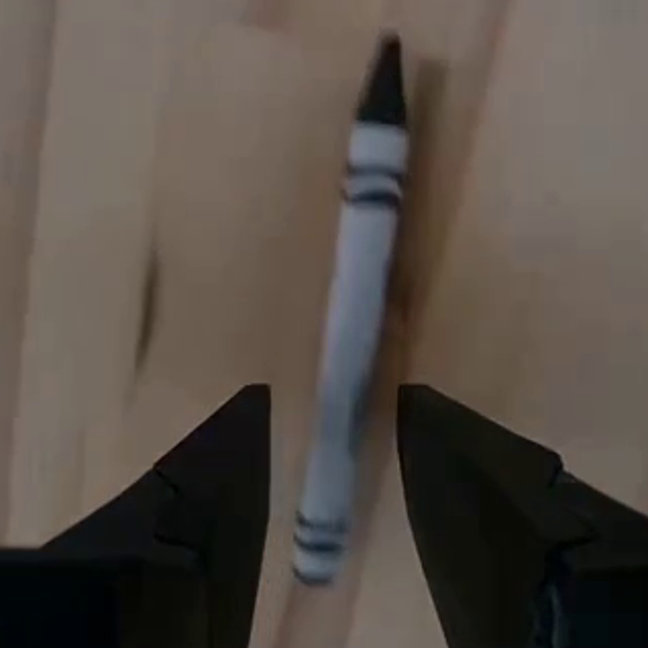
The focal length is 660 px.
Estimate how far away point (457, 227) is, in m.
0.11
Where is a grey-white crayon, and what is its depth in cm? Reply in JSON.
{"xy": [380, 143], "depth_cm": 10.4}
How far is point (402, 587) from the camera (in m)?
0.12
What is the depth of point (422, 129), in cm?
10.7
